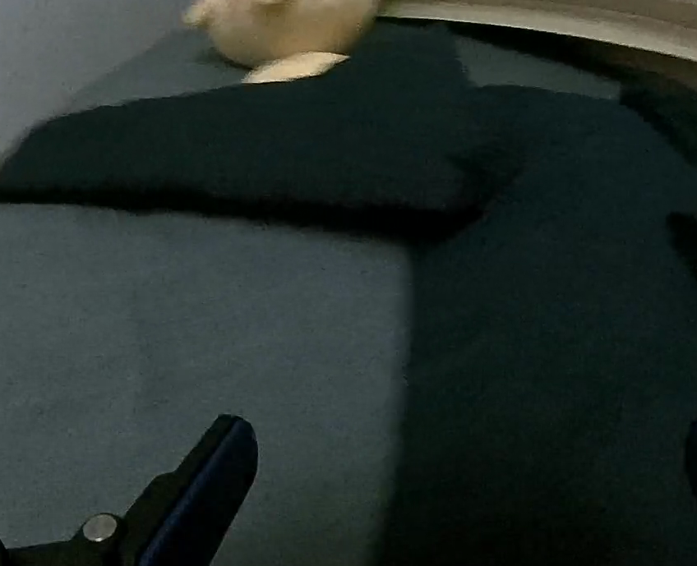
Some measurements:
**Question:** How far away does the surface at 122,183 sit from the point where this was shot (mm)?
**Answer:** about 332 mm

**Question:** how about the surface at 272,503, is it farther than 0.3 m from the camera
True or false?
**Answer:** false

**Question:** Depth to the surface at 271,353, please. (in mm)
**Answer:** about 260 mm

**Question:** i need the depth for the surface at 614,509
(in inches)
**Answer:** about 7.1 in

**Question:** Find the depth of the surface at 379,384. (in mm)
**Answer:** about 249 mm

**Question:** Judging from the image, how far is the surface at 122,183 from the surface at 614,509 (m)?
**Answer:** about 0.356 m

